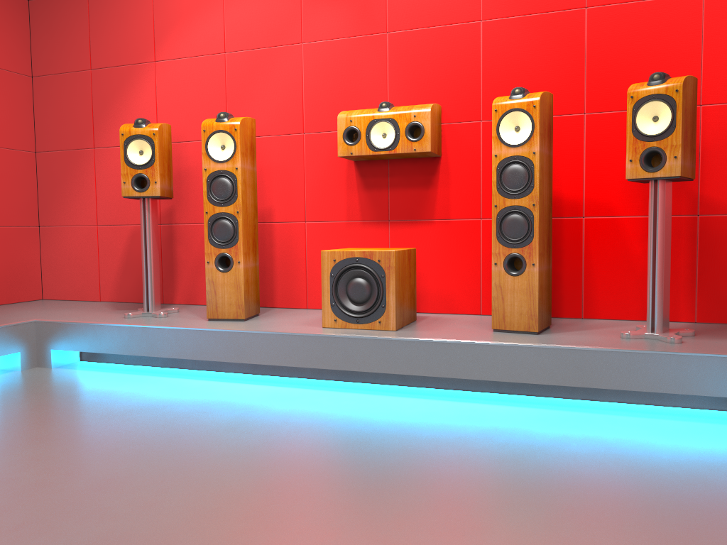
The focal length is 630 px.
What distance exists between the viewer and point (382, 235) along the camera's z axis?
11.3 ft

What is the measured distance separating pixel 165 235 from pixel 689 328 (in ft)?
9.66

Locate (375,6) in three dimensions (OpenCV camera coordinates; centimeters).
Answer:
(6, -143, 337)

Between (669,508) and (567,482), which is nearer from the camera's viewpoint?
(669,508)

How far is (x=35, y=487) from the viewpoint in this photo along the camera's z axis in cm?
175

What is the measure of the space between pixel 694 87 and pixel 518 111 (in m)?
0.69

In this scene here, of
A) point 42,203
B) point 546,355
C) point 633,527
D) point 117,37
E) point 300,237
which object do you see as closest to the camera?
point 633,527

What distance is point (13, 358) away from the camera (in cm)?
324

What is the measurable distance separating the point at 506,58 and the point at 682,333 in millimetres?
1556

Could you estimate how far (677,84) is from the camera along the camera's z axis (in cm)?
239

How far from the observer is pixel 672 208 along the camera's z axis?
9.65ft

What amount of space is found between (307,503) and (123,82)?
3250 millimetres

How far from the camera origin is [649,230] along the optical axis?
8.31ft

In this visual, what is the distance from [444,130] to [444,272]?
0.75m

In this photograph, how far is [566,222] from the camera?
122 inches

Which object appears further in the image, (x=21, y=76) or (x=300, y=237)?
(x=21, y=76)

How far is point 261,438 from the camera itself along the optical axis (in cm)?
213

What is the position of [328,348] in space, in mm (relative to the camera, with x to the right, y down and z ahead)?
(-152, 331, 2730)

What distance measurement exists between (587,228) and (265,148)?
183cm

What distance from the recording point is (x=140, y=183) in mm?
3533

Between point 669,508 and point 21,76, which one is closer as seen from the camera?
point 669,508

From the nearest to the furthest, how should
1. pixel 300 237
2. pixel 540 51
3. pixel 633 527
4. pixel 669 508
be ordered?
pixel 633 527
pixel 669 508
pixel 540 51
pixel 300 237

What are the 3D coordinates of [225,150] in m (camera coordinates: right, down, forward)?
(-0.69, -0.61, 3.14)
